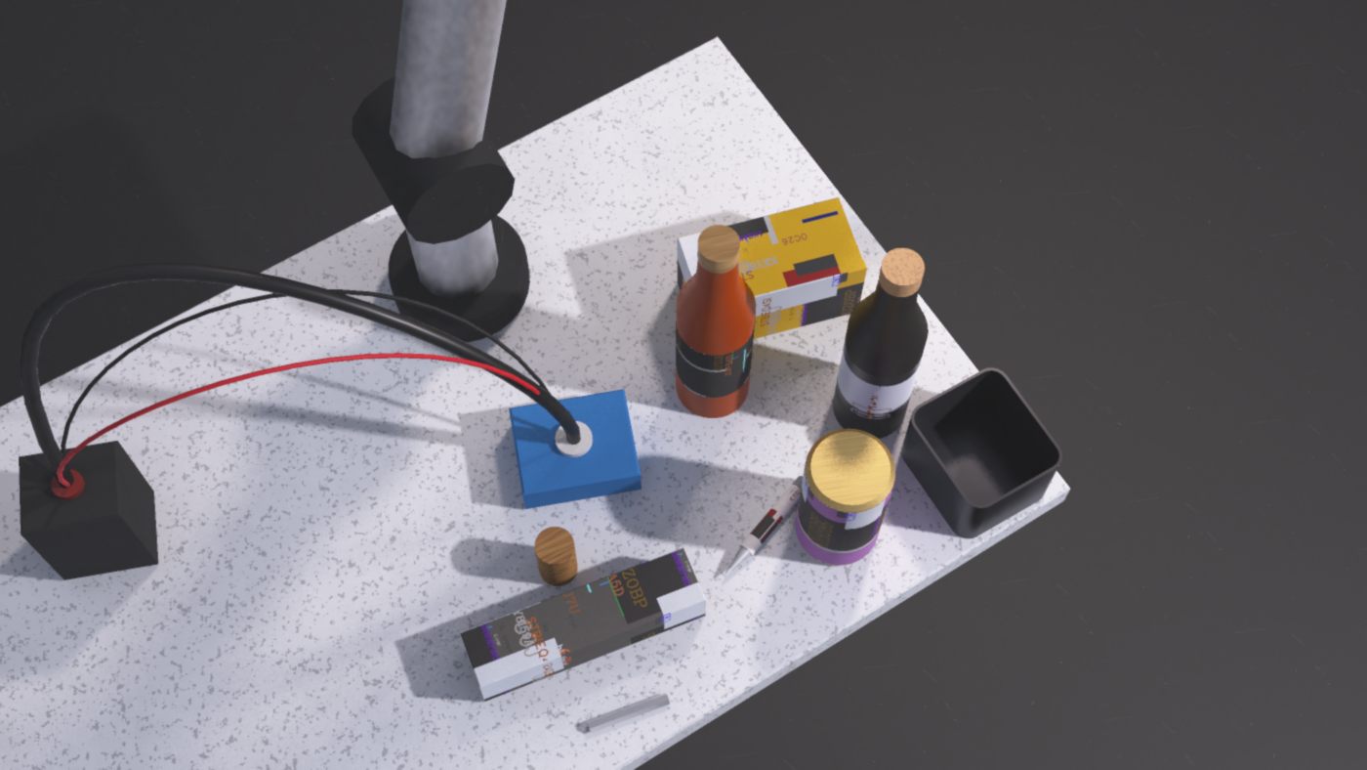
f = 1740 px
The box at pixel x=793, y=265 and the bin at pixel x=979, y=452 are 0.21 m apart.
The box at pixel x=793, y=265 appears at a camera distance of 1.39 m.
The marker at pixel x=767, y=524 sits 1.36 m from the camera.
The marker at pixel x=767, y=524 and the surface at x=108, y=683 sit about 0.52 m from each other.
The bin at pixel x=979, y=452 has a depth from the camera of 1.40 m.
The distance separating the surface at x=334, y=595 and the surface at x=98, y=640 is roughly 0.18 m.
